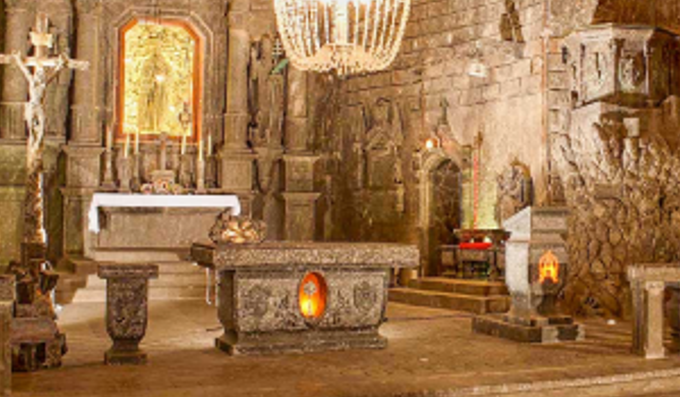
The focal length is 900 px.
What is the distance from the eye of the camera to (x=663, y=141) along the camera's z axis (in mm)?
10891

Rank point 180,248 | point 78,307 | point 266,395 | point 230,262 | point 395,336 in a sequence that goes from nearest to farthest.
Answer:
point 266,395 < point 230,262 < point 395,336 < point 78,307 < point 180,248

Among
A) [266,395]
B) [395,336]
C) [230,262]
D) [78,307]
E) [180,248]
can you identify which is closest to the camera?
[266,395]

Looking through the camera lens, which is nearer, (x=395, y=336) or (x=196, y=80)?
(x=395, y=336)

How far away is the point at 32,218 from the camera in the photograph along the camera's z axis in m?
10.5

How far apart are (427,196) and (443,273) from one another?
1.41 m

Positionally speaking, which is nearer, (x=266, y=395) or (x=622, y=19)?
(x=266, y=395)

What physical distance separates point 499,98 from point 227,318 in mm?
6888

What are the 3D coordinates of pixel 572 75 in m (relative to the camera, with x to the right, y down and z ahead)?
(3.09, -1.63, 11.70)

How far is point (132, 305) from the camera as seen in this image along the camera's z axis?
279 inches

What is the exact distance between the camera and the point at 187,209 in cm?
1365

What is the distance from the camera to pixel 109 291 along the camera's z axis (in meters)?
7.15

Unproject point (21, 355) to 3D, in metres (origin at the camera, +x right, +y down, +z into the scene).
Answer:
(-2.12, 1.05, 6.59)

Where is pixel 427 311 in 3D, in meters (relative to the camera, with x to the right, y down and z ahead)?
(1.08, 1.38, 11.12)

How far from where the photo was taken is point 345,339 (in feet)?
24.9

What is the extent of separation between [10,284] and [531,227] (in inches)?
170

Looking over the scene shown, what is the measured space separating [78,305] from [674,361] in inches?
302

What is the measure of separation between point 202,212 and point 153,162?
6.35 ft

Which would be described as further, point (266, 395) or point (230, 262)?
point (230, 262)

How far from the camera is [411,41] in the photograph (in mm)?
14897

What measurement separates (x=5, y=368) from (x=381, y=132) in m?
10.3

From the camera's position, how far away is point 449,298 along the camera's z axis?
11.6m

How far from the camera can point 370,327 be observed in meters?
7.70
